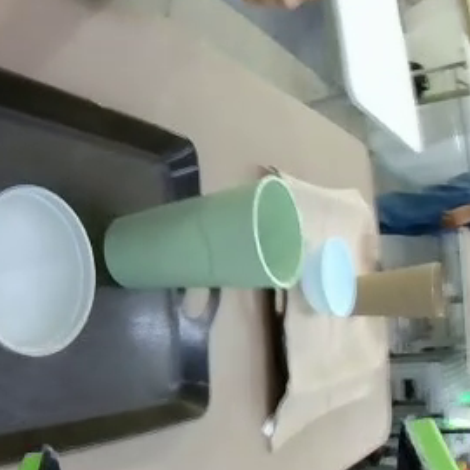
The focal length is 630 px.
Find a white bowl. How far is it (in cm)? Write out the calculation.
Location: (21, 272)
Endpoints: (24, 187), (24, 354)
Apparent size = 354 - 187 = 167 px
Physical size ~ 12.4 cm
Depth = focal length * physical size / apparent size = 630 * 12.4 / 167 = 46.8 cm
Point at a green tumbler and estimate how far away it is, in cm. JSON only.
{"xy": [235, 237], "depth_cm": 48.8}
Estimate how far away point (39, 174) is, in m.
0.55
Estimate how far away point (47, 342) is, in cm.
45.6
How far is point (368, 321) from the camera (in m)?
1.20
